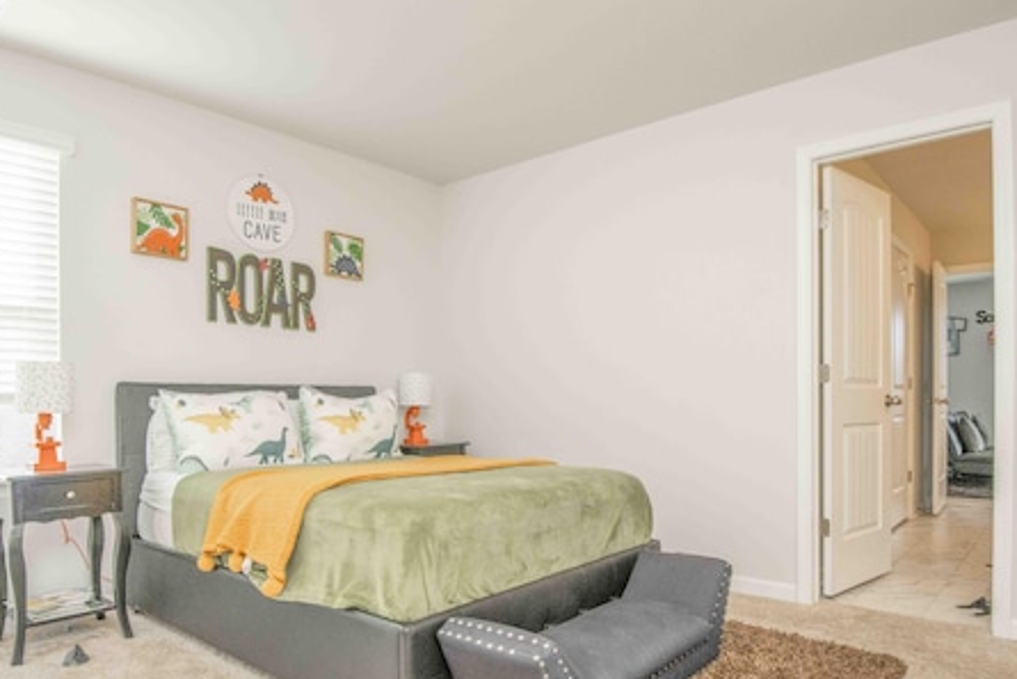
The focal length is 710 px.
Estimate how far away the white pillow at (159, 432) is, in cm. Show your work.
Endpoints: (159, 392), (162, 472)
Actual size: about 38.0 cm
Apparent size = sqrt((162 - 159)^2 + (472 - 392)^2) = 80 px
Depth = focal length * actual size / apparent size = 710 * 38.0 / 80 = 337.2 cm
